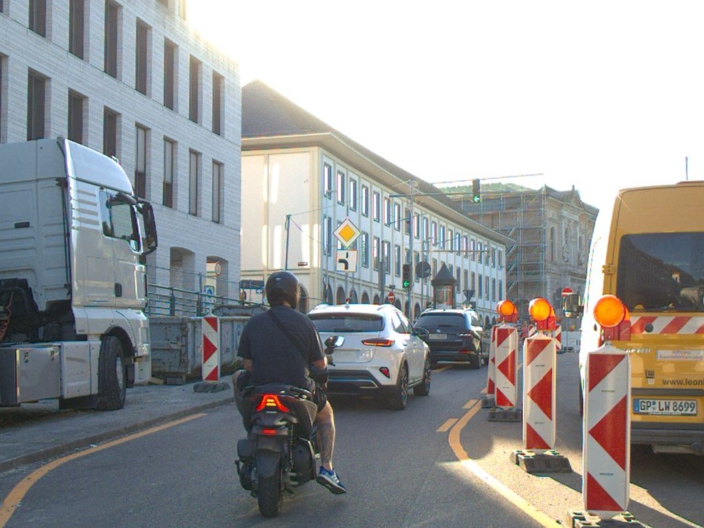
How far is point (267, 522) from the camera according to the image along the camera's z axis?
23.2 feet

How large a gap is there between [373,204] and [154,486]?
203ft

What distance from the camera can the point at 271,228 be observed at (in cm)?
6039

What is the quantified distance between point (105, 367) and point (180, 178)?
2864 cm

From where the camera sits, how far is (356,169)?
66989mm

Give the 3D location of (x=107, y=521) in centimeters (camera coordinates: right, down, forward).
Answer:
(-169, 170, 721)

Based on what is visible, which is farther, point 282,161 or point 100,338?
point 282,161

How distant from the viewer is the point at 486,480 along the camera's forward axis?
29.9 feet

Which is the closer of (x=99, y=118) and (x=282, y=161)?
(x=99, y=118)

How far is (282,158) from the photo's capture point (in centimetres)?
6056

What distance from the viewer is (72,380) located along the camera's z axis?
41.8ft

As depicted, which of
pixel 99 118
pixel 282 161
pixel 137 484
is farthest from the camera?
pixel 282 161

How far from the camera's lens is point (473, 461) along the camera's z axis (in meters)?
10.1

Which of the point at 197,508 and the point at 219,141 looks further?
the point at 219,141

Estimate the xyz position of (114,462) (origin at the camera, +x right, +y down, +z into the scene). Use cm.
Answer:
(-225, 179, 985)

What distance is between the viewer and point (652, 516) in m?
7.52

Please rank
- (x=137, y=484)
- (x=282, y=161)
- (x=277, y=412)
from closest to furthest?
(x=277, y=412) < (x=137, y=484) < (x=282, y=161)

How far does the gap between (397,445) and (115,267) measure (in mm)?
5203

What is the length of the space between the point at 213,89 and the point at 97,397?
3297 centimetres

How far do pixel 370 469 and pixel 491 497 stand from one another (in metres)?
1.56

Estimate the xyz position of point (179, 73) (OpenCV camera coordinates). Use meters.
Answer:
(-6.89, -7.26, 42.10)

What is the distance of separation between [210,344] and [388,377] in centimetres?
393

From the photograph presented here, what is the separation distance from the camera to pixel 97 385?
13446 millimetres
